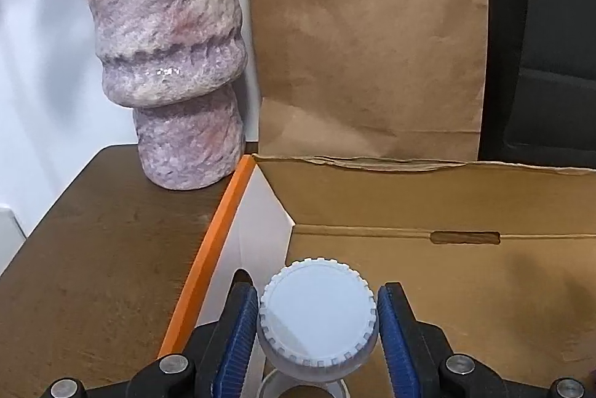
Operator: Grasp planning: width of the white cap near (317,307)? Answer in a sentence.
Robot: The breadth of the white cap near (317,307) is about 34 millimeters.
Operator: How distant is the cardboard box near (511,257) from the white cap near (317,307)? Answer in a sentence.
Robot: The distance from the white cap near (317,307) to the cardboard box near (511,257) is 212 millimeters.
